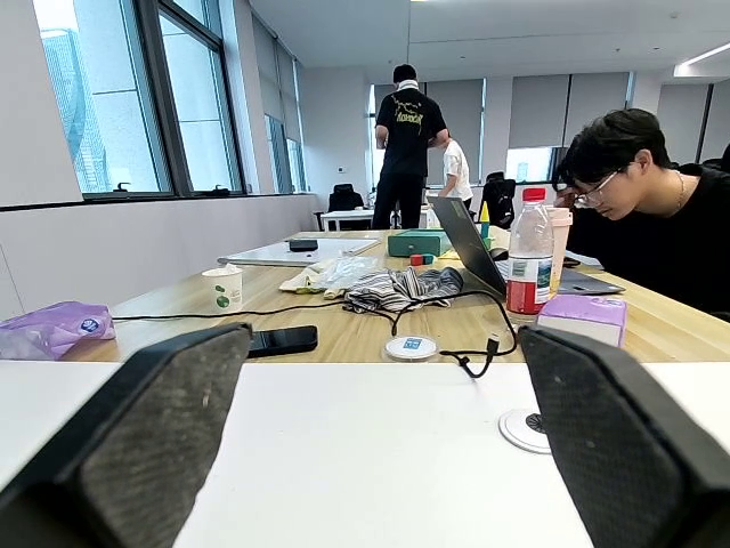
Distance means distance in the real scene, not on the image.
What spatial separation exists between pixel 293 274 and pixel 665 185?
2.905 ft

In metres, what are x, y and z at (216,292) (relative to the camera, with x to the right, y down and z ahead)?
(-0.305, -0.014, 0.660)

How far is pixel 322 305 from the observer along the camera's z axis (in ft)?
2.12

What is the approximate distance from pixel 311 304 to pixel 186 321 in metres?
0.22

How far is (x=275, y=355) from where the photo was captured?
475mm

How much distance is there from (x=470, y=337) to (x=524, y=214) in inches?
8.36

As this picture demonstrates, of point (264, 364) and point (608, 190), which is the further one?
point (608, 190)

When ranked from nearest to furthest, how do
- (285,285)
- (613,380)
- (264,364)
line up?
1. (613,380)
2. (264,364)
3. (285,285)

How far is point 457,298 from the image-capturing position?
25.60 inches

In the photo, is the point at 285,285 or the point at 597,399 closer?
the point at 597,399

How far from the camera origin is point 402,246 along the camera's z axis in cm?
104.0

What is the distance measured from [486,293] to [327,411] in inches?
16.30

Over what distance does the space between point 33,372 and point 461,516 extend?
0.52 metres

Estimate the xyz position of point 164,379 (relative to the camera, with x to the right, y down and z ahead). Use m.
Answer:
(-0.038, 0.014, 0.062)

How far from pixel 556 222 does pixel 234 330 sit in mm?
573

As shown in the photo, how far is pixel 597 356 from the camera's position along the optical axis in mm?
66

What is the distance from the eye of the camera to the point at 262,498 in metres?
0.25

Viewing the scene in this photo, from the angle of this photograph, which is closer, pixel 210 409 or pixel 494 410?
pixel 210 409

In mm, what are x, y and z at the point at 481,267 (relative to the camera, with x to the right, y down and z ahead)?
(222, -68, 718)

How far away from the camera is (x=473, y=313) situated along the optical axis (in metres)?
0.58

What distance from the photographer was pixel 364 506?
24.4cm

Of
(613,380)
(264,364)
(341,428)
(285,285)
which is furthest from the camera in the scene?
(285,285)

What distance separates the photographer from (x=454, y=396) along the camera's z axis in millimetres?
356
